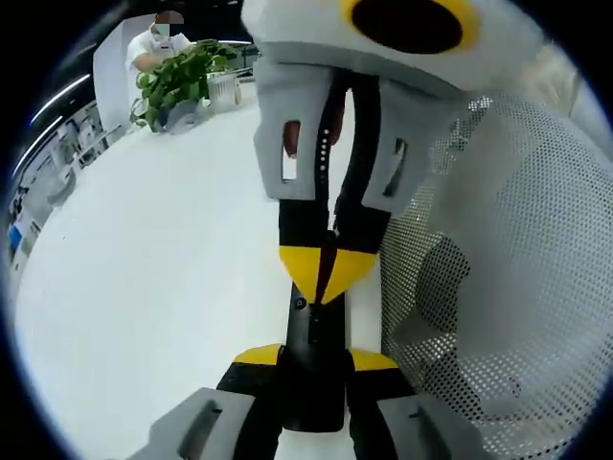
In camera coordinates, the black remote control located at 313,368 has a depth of 10 centimeters.
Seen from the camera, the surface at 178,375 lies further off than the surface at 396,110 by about 4 centimeters.
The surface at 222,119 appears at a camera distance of 41 centimeters.
